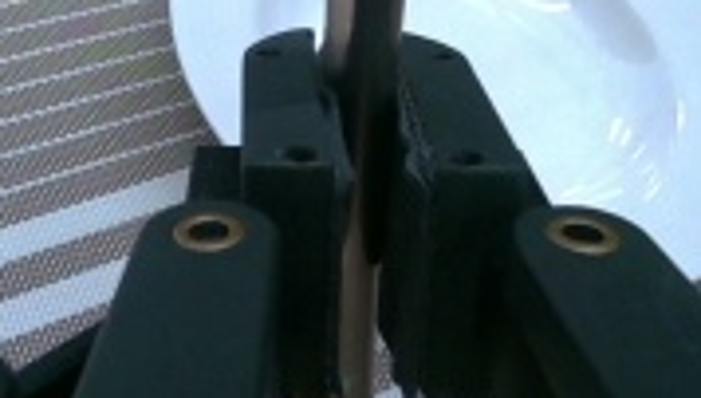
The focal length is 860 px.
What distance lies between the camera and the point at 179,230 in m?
0.075

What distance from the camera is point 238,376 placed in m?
0.059

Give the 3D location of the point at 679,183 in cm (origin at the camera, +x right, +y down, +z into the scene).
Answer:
(10.6, -0.6, 28.6)

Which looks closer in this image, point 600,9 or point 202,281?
point 202,281

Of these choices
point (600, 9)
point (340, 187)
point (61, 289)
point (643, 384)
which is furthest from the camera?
point (600, 9)

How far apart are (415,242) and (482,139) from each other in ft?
0.040

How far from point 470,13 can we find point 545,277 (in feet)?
0.913

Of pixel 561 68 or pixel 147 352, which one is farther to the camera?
pixel 561 68

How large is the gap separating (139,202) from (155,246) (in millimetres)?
198

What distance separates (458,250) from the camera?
0.271 feet

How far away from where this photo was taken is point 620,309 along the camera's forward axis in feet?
0.222

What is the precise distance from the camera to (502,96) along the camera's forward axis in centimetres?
31.6

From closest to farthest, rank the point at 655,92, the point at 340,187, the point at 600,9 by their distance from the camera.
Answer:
1. the point at 340,187
2. the point at 655,92
3. the point at 600,9

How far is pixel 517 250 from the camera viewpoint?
7.5 centimetres

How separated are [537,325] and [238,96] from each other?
192 mm

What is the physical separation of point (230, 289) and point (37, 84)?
0.770ft

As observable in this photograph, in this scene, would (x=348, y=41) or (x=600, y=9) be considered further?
(x=600, y=9)

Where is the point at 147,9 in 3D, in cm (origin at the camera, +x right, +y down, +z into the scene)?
(-7.5, -7.0, 30.7)

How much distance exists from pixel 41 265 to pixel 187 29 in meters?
0.083

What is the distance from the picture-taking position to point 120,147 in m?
0.272

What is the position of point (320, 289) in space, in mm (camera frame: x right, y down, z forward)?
(-3, 9, 83)

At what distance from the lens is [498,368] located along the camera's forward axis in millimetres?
86

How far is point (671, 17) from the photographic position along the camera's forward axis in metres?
0.327
